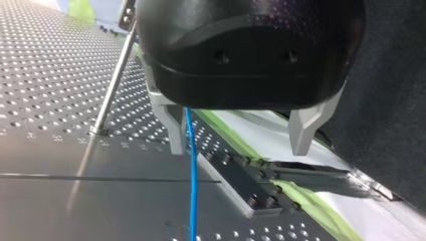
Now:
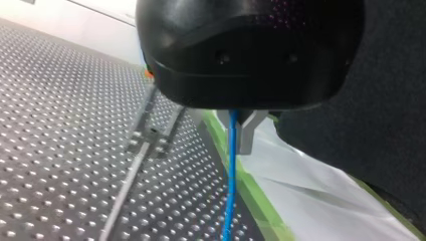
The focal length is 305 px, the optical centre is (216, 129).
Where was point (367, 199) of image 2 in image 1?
[287, 123]
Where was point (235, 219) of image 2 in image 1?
[193, 123]
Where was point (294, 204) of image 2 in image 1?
[235, 119]
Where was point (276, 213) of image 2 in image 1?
[223, 123]
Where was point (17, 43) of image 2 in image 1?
out of view
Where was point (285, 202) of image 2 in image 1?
[228, 118]
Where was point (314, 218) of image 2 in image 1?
[252, 128]
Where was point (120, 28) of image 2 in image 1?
out of view
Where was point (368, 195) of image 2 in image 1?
[287, 121]
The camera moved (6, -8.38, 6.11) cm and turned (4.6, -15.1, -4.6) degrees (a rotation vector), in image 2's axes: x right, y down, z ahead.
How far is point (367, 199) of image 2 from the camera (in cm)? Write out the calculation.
In image 1: (287, 123)
Lens distortion: small
Without the rotation = (287, 123) rotated by (-4.6, 15.1, 4.6) degrees = (379, 158)
Parallax in y = 158 − 199 = -41 px
Pixels from centre = 158 − 129 = 29 px
Depth = (focal length × move down − pixels from centre × move ahead) ÷ parallax = (305 × (-8.38) − 29 × 6.11) ÷ (-41) = (-2555.9 − 177.19) ÷ (-41) = -2733.09 ÷ (-41) = 66.7 cm
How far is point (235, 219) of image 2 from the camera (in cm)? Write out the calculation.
In image 1: (193, 123)
Lens distortion: small
Without the rotation = (193, 123) rotated by (-4.6, 15.1, 4.6) degrees = (274, 149)
Parallax in y = 149 − 219 = -70 px
Pixels from centre = 149 − 129 = 20 px
Depth = (focal length × move down − pixels from centre × move ahead) ÷ parallax = (305 × (-8.38) − 20 × 6.11) ÷ (-70) = (-2555.9 − 122.2) ÷ (-70) = -2678.1 ÷ (-70) = 38.3 cm
